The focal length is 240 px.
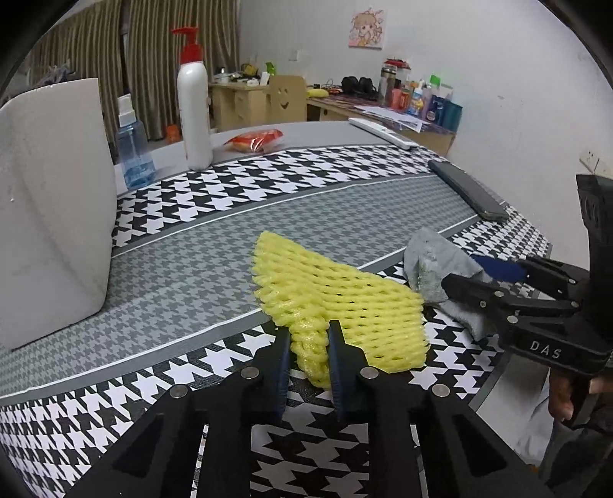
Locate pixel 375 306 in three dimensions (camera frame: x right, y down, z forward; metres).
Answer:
(0.040, 0.024, 0.136)

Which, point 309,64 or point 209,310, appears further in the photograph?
point 309,64

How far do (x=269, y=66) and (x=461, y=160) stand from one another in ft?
6.99

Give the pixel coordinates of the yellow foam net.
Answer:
(337, 303)

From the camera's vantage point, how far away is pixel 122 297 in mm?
134

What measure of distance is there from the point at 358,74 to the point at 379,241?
1.55 meters

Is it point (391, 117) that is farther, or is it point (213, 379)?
point (391, 117)

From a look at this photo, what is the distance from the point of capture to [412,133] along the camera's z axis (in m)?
0.64

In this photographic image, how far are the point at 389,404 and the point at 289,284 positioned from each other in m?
0.07

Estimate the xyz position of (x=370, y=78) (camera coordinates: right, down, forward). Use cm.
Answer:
(37.9, -115.9, 107.2)

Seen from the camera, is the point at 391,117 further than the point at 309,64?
No

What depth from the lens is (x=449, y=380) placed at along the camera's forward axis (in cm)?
11.6

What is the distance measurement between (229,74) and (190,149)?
2.79 m

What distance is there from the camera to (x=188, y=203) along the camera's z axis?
21.4cm

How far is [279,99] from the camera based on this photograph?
3.166 feet

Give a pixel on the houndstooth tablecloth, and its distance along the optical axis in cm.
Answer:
(215,245), 17.7 cm

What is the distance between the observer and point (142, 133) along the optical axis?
20.7cm

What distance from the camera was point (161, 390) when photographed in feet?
0.32

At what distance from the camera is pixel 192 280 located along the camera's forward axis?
151 millimetres
